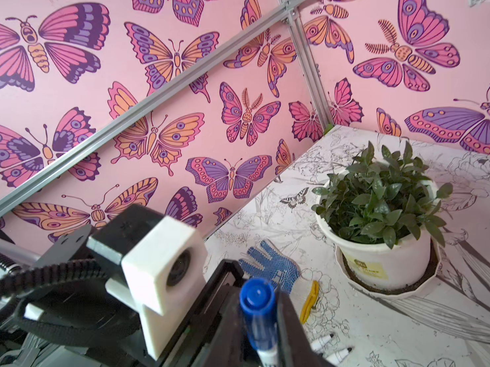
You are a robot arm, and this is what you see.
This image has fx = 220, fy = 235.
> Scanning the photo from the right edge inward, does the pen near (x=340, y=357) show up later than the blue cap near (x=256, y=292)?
No.
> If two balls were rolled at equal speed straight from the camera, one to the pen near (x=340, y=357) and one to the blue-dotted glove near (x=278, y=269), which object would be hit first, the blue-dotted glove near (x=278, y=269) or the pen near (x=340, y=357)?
The pen.
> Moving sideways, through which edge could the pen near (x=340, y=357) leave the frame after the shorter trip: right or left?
Right.
